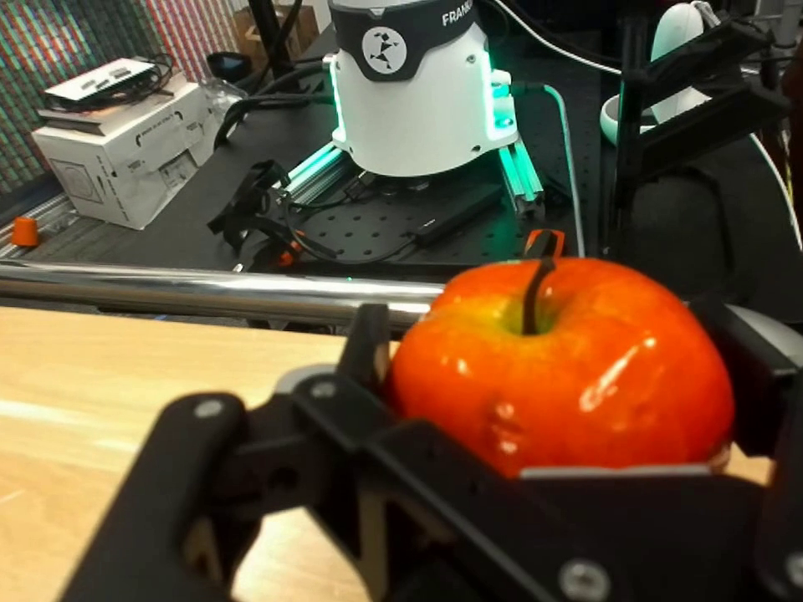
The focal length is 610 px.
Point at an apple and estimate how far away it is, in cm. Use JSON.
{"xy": [566, 385], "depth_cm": 11.9}
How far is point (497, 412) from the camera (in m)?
0.120
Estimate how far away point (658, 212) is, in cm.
53.9
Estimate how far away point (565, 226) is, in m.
0.537
